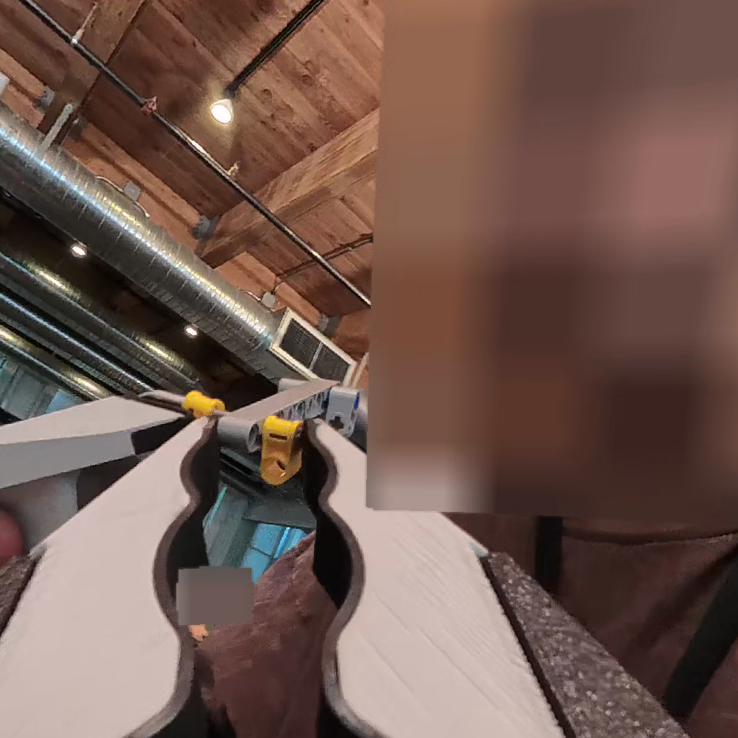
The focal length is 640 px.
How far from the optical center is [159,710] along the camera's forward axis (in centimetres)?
6.2

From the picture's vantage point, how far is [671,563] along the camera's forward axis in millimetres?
308

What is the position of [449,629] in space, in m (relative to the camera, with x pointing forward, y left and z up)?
(0.080, -0.010, -0.034)

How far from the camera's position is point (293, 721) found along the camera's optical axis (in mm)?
352

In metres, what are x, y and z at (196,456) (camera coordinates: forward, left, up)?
(0.114, 0.032, -0.017)

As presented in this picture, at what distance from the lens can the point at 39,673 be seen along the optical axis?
0.064m

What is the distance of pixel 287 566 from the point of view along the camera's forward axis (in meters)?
0.427

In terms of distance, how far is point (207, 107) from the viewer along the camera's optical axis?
12.491ft

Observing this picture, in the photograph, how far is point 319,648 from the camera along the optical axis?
0.373m

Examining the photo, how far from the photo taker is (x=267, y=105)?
12.090 feet

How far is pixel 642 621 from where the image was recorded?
0.298 meters
